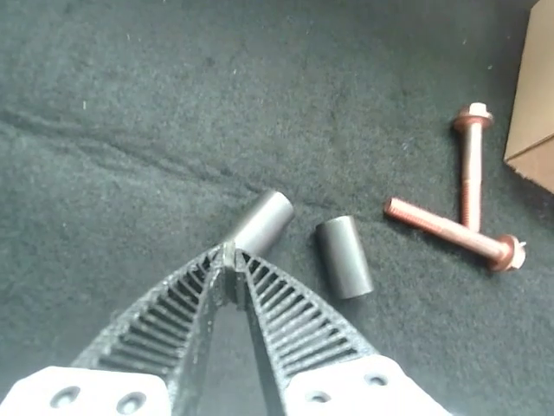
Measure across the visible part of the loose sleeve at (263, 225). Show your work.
True size ≈ 1.6 cm
Edge pixels: (247, 212), (277, 237)
Size in the image = √((277 − 247)² + (237 − 212)²) = 39 px
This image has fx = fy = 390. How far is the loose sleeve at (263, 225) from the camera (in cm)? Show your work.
Distance = focal length × true size / size in the image = 390 × 1.6 / 39 = 16.0 cm
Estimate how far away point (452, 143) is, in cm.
21.2
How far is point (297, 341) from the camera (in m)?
0.091
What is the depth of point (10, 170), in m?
0.150
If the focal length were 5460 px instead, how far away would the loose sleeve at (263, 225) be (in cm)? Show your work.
Distance = focal length × true size / size in the image = 5460 × 1.6 / 39 = 224.0 cm
